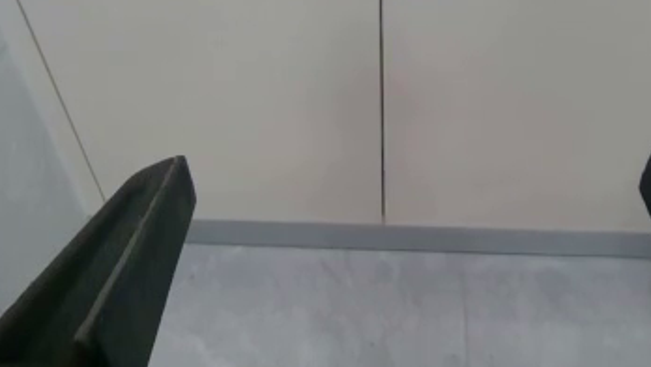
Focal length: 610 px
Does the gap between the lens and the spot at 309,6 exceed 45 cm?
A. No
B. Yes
B

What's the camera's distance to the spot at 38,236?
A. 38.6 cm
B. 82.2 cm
B

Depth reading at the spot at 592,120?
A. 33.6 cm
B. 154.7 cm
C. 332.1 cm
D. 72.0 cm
D

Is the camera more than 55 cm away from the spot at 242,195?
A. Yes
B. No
A

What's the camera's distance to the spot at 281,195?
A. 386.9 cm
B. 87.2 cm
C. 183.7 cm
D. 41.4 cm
B

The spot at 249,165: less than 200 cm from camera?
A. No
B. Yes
B

